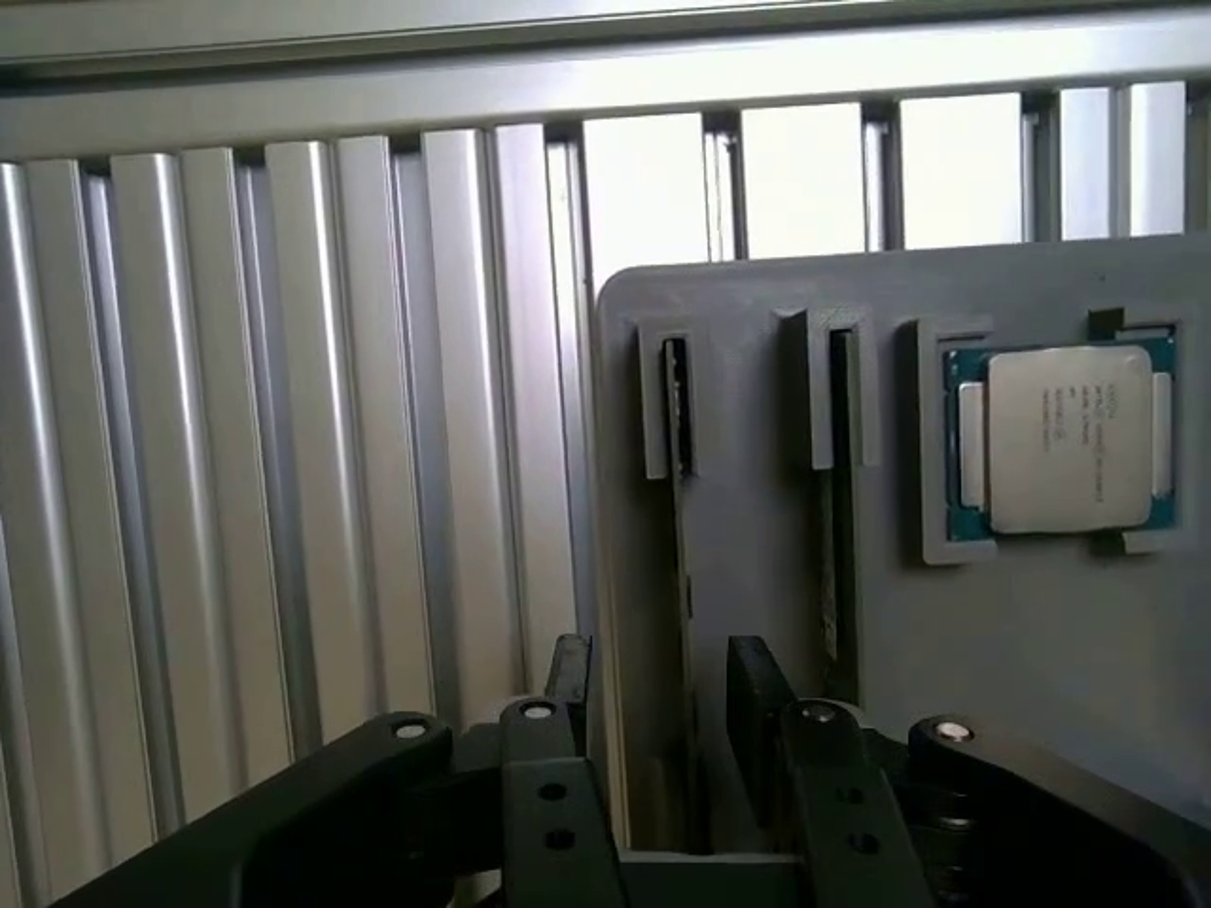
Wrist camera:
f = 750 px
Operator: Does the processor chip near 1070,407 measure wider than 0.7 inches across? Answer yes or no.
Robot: yes
